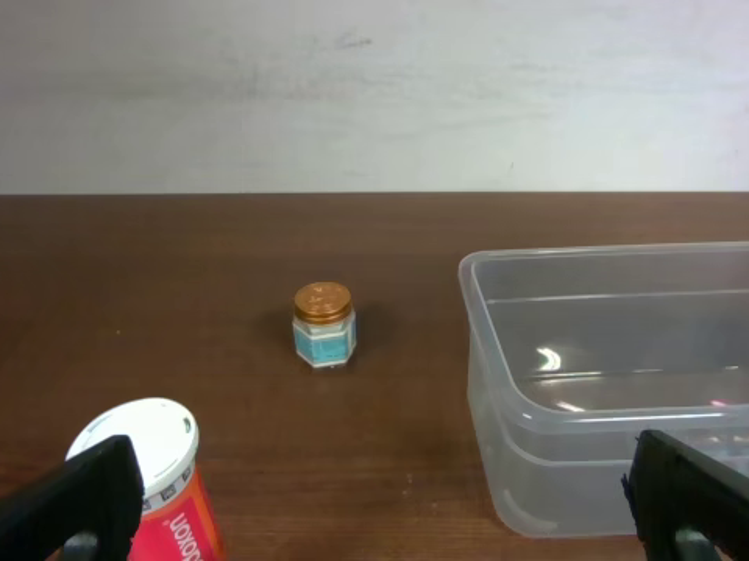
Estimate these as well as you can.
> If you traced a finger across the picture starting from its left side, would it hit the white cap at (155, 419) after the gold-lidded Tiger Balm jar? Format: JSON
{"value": "no"}
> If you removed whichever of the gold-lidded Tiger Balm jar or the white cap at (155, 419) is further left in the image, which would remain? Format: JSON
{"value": "the gold-lidded Tiger Balm jar"}
